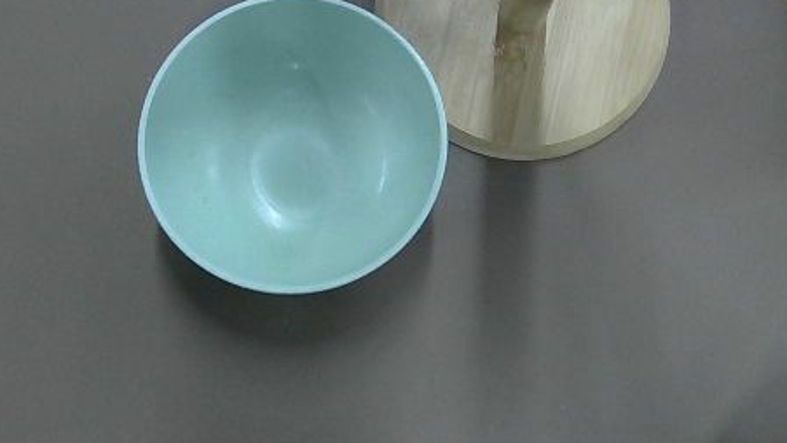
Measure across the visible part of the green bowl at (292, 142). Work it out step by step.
True size ≈ 13.3 cm
Edges: (138, 143), (447, 143)
Size in pixels = 447 − 138 = 309 px
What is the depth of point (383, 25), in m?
0.358
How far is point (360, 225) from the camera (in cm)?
37.9
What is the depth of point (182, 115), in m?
0.367
